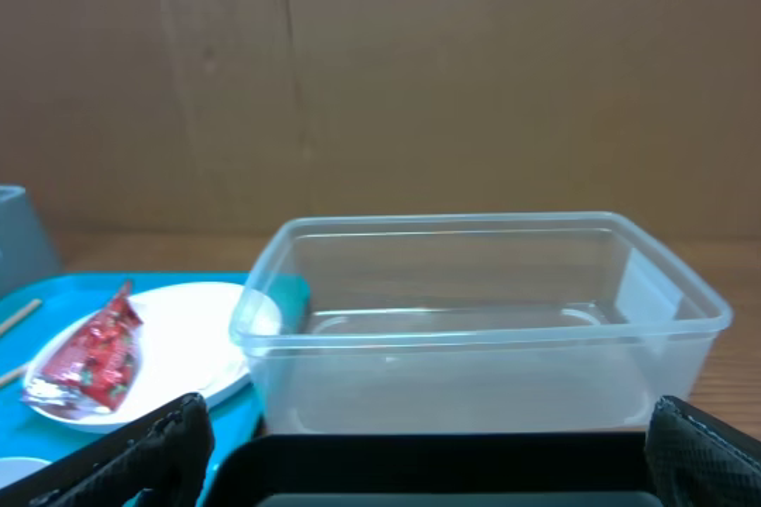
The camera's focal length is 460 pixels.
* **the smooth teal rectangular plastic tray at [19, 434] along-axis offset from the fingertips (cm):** 16.5
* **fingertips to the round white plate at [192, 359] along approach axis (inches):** 9.5
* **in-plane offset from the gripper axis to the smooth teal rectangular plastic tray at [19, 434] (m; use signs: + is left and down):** [0.291, 0.181]
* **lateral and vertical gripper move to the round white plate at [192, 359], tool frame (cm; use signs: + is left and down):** [20.3, 17.5]
